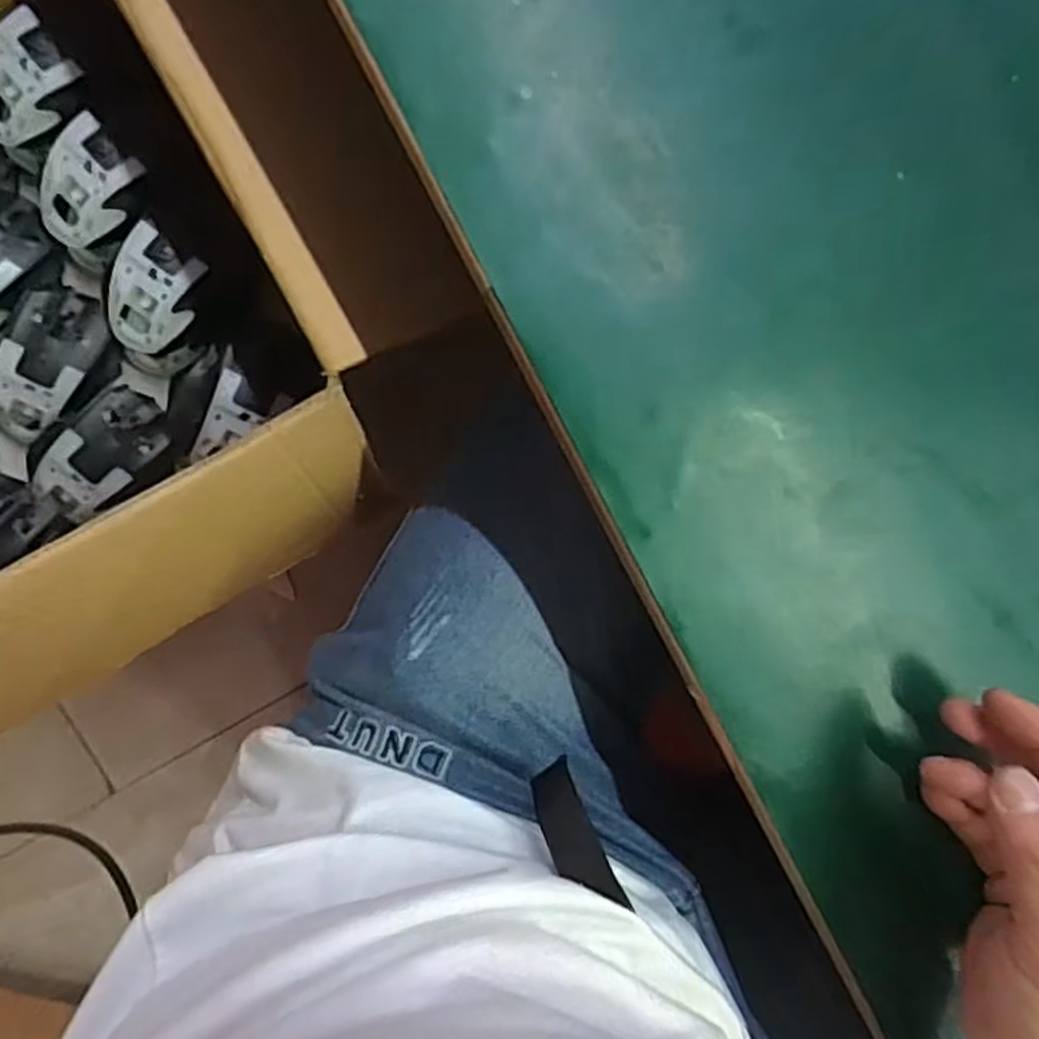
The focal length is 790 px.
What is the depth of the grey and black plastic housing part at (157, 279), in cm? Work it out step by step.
Edge pixels: (196, 258), (124, 347)
Actual size ≈ 8.0 cm
Apparent size = √((196 − 124)² + (347 − 258)²) = 114 px
Depth = focal length × actual size / apparent size = 790 × 8.0 / 114 = 55.4 cm
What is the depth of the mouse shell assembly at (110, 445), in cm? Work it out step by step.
Edge pixels: (58, 505), (159, 405)
Actual size ≈ 10.4 cm
Apparent size = √((159 − 58)² + (505 − 405)²) = 142 px
Depth = focal length × actual size / apparent size = 790 × 10.4 / 142 = 57.9 cm
